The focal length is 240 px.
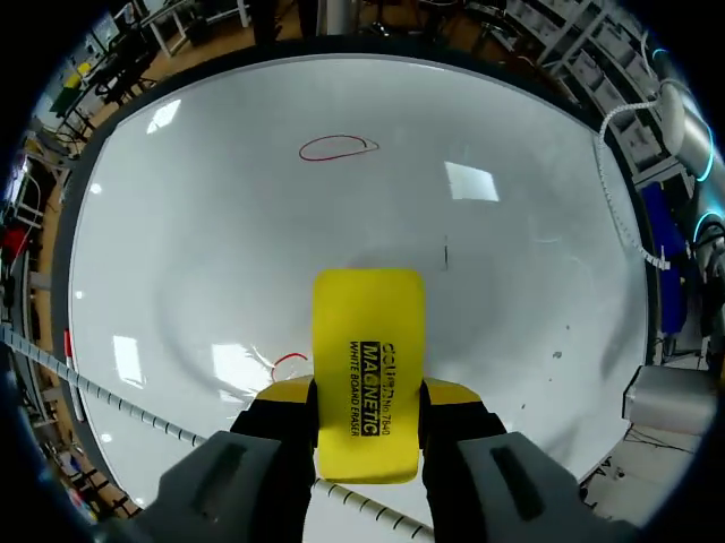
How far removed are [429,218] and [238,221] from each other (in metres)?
0.14

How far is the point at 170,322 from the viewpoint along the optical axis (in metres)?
0.13

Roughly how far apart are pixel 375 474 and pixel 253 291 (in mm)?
128

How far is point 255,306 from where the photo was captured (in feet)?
0.47

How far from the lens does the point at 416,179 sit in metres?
0.16

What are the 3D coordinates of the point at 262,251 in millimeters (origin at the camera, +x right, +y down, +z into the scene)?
(-70, -17, 147)

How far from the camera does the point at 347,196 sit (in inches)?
6.19

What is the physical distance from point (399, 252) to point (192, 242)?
0.503 ft

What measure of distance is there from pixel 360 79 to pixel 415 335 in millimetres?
233

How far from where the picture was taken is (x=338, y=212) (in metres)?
0.15

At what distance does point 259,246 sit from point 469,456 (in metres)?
0.16

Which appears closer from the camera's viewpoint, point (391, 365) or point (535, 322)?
point (391, 365)

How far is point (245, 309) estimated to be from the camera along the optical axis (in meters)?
0.14

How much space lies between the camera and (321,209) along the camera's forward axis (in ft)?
0.51

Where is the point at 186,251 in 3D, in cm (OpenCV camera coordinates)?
(-13.7, -1.9, 14.1)

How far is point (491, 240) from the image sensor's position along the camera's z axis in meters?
0.16

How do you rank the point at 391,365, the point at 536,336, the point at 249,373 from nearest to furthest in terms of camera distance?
the point at 391,365 → the point at 249,373 → the point at 536,336

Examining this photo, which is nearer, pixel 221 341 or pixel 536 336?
pixel 221 341

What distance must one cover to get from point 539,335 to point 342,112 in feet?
0.82

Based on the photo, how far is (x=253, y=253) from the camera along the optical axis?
0.15 meters

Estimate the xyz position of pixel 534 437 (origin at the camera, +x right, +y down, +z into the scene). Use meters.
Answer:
(0.155, 0.150, 0.145)

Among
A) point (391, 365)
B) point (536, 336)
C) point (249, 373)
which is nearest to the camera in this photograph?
point (391, 365)

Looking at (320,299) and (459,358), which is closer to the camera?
(320,299)
